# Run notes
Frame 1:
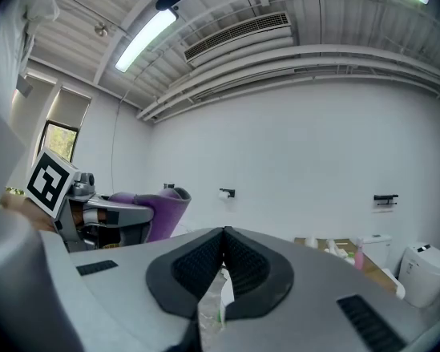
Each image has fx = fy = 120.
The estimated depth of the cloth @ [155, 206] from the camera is one hundred eighty-eight millimetres.
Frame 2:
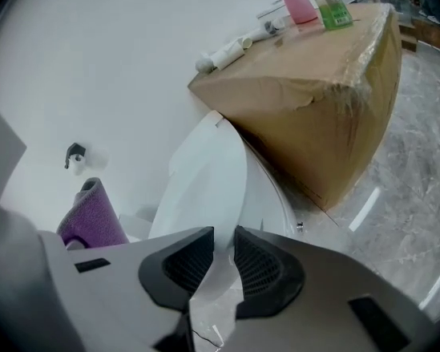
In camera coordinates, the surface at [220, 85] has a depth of two hundred fifty-five millimetres.
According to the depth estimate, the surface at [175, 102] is six hundred forty-eight millimetres from the camera.
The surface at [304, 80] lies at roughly eighty-two millimetres from the camera.
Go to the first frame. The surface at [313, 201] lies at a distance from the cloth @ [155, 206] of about one thousand three hundred forty-four millimetres.
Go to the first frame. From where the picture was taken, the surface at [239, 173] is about one thousand four hundred sixty millimetres away.
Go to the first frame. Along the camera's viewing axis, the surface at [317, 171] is one thousand twenty-two millimetres out.
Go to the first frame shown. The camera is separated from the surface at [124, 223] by one hundred forty-four millimetres.
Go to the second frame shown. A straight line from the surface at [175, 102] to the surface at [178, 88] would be eighty-seven millimetres long.
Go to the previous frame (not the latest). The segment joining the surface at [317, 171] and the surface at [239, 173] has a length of eight hundred sixty-three millimetres.
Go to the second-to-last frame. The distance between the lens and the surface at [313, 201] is one thousand seventeen millimetres.
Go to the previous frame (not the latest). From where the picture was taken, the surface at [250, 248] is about seventy-three millimetres away.
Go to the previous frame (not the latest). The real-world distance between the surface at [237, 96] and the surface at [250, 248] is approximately two thousand twelve millimetres.
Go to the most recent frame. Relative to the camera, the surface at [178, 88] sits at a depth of six hundred six millimetres.
